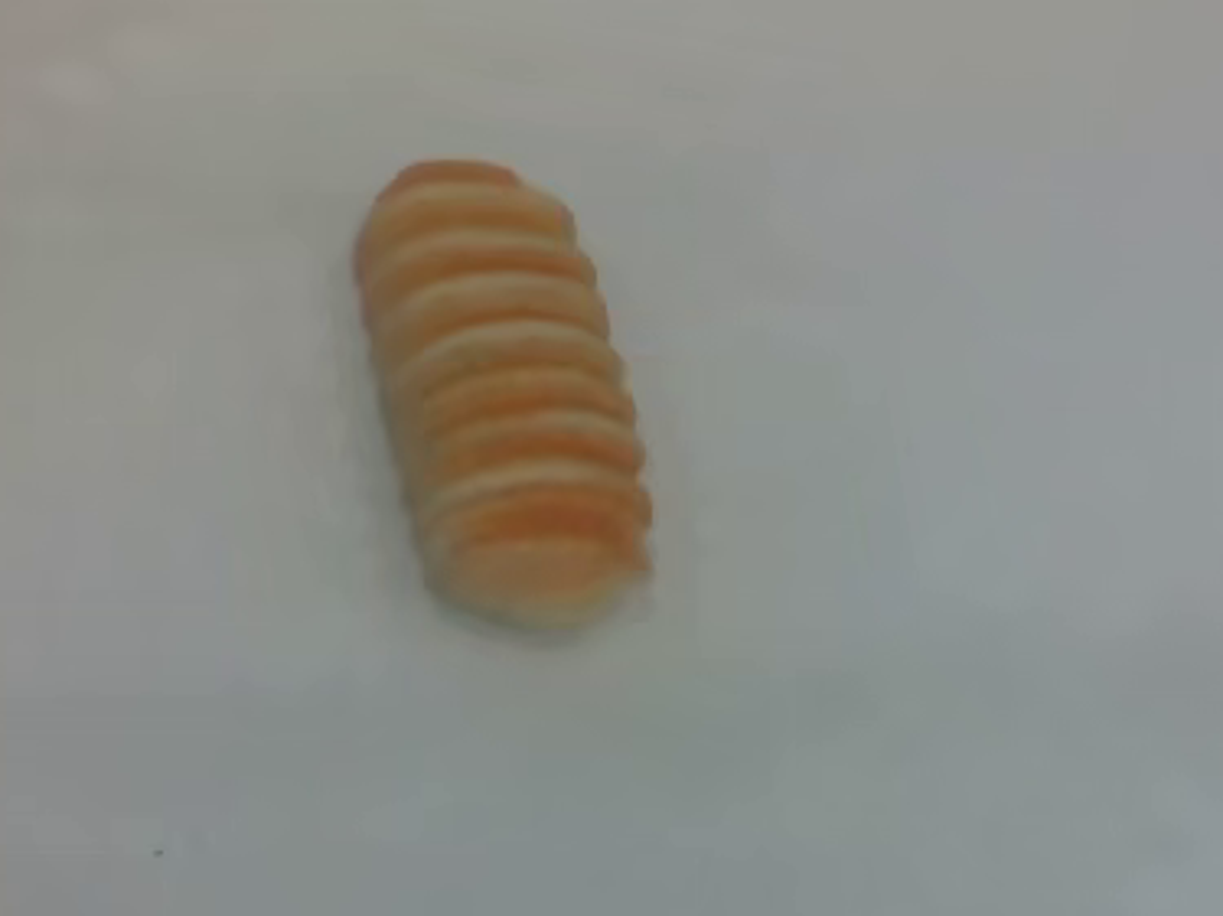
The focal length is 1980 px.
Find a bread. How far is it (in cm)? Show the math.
Position in the image: (513, 415)
Edge pixels: (390, 420), (622, 366)
Size in pixels = sqrt((622 - 390)**2 + (420 - 366)**2) = 238 px
Real size ~ 6.2 cm
Distance from the camera = focal length * real size / size in pixels = 1980 * 6.2 / 238 = 51.6 cm
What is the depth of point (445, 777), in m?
0.487
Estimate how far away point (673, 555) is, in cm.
52.5
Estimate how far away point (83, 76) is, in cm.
60.9
